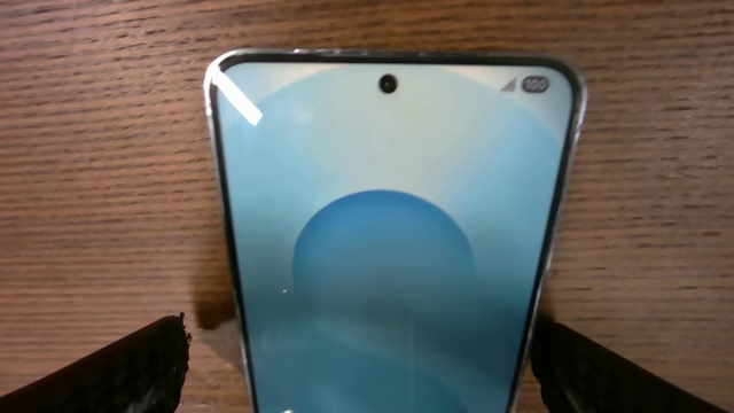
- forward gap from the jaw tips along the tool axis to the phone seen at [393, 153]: 0.7 centimetres
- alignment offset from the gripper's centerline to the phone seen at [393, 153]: 0.7 centimetres to the right / 4.7 centimetres up
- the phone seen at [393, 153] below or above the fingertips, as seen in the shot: above
